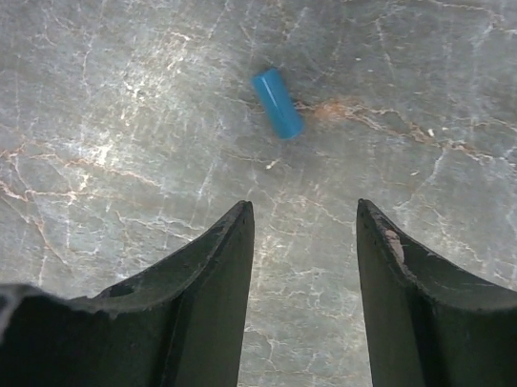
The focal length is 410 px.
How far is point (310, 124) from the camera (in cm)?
19.3
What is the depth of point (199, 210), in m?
0.196
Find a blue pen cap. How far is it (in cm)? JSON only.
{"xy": [278, 104], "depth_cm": 17.9}
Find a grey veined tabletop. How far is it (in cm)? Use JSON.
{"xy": [43, 72], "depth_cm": 17.0}
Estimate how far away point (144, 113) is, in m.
0.180
